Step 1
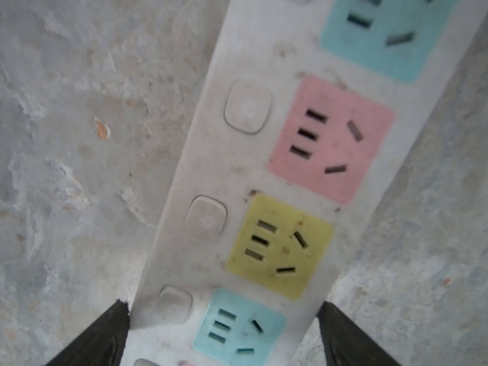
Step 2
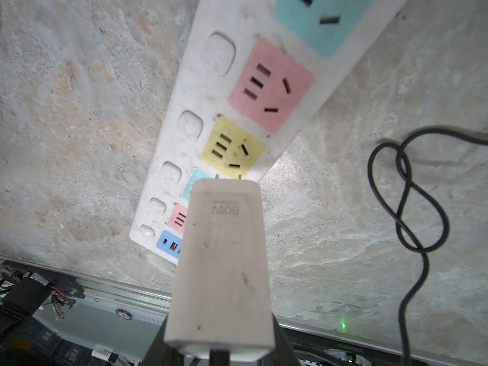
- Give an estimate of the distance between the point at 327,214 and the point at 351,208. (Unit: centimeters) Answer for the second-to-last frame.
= 0.8
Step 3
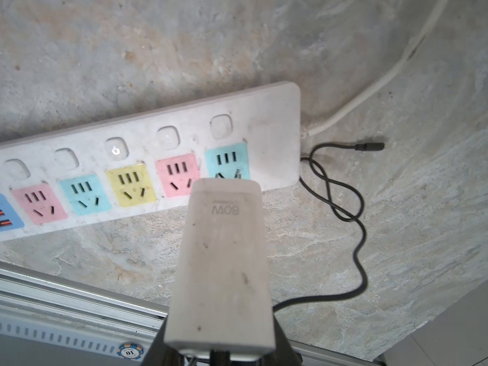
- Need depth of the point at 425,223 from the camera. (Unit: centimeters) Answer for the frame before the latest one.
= 18.5
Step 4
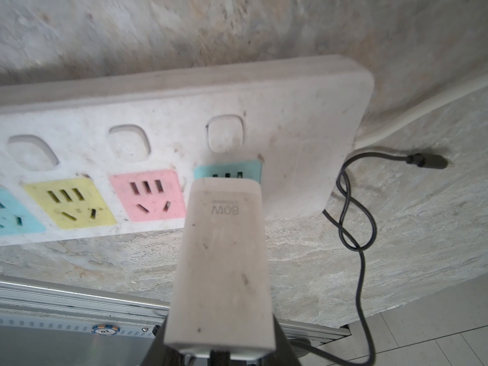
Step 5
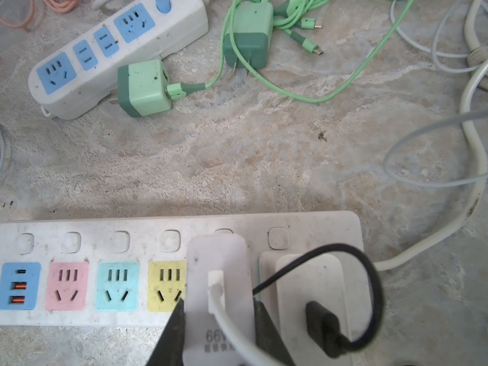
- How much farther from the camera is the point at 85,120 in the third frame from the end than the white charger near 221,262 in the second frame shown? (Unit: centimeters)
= 9.9
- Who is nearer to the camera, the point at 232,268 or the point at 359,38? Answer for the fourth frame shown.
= point at 232,268
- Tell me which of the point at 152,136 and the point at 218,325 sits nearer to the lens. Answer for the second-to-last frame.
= point at 218,325
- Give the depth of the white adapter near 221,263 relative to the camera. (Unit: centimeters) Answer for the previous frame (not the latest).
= 7.3
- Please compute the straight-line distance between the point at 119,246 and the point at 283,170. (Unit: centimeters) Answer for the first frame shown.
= 10.9
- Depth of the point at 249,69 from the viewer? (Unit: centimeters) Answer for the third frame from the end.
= 17.7
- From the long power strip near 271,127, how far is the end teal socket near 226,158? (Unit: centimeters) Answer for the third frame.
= 4.3
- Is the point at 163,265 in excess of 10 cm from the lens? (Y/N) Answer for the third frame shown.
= Y.
